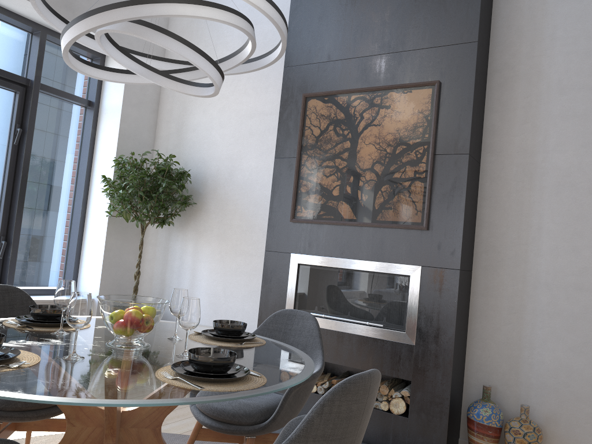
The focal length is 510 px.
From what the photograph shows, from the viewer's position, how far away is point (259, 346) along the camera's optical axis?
2280mm

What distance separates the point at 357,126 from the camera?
3666 mm

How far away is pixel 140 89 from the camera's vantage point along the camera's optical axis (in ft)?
16.7

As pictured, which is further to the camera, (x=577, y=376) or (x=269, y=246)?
(x=269, y=246)

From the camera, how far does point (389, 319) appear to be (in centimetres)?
341

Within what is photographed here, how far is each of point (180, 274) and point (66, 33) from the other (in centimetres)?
328

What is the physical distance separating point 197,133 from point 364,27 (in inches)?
77.9

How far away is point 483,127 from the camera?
11.6 ft

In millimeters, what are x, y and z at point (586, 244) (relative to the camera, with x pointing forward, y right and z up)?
(3128, 1773, -136)

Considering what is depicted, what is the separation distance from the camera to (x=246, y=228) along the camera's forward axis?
4522 mm

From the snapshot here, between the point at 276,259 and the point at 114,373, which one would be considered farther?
the point at 276,259

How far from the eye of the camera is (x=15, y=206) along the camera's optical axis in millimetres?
4455

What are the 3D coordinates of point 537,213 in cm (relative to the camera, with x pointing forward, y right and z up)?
(329, 155, 5)

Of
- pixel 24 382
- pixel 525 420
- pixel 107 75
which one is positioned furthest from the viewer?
pixel 525 420

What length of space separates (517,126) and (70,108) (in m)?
4.00

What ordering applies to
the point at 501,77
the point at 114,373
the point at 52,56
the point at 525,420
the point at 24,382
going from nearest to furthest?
the point at 24,382 < the point at 114,373 < the point at 525,420 < the point at 501,77 < the point at 52,56

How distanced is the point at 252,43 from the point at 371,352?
221cm

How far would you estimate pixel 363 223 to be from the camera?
355 centimetres

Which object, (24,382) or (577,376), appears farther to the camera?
(577,376)

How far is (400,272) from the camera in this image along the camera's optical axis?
339cm

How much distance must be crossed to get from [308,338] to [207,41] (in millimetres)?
3456

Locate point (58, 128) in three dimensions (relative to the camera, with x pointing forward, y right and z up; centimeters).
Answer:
(487, -225, 89)

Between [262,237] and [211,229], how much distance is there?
0.59 metres
